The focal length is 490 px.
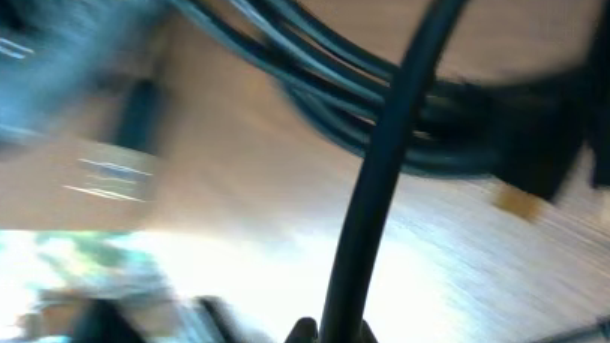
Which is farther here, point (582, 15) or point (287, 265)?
point (287, 265)

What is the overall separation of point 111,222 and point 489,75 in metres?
0.763

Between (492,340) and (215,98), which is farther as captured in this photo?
(215,98)

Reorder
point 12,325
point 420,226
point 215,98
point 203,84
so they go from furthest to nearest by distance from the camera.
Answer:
point 12,325 > point 203,84 > point 215,98 > point 420,226

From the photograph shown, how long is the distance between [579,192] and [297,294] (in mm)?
264

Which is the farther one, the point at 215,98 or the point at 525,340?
the point at 215,98

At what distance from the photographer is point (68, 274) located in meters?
2.535

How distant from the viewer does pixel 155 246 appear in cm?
80.4

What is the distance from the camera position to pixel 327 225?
39.5cm

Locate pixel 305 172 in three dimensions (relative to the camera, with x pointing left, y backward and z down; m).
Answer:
(-0.001, -0.431, 0.001)

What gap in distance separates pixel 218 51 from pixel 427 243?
1.418 ft

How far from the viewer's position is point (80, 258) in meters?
2.546

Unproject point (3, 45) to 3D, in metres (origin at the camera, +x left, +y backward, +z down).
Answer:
(0.068, -0.113, -0.028)

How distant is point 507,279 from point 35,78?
0.230 meters

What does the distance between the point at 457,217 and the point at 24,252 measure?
8.488 ft

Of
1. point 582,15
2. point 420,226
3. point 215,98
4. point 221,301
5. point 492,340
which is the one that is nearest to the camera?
point 582,15

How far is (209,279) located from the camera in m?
0.600

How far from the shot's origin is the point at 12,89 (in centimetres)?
11.5

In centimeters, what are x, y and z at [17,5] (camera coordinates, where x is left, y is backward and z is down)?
(6.5, -11.4, -3.8)

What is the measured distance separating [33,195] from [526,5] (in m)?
0.783

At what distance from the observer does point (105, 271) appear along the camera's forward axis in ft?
8.597

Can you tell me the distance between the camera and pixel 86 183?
2.718 feet

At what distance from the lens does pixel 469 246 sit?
27.3 cm
